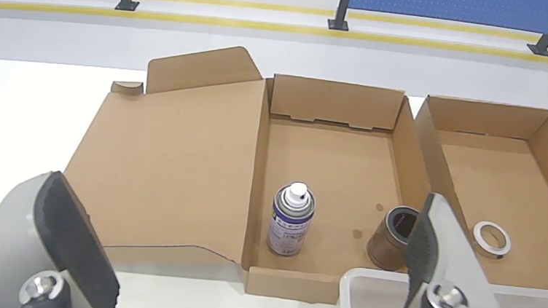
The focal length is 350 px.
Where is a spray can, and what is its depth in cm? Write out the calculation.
Location: (292, 210)
Edges: (271, 215), (310, 222)
Size in the image = √((310 - 271)² + (222 - 215)²) = 40 px
Actual size ≈ 4.1 cm
Distance from the camera = focal length · actual size / size in the image = 350 · 4.1 / 40 = 35.9 cm
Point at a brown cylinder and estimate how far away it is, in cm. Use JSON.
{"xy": [386, 245], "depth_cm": 39.2}
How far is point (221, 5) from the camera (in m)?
2.42
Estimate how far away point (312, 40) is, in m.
2.26
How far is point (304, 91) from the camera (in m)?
0.54
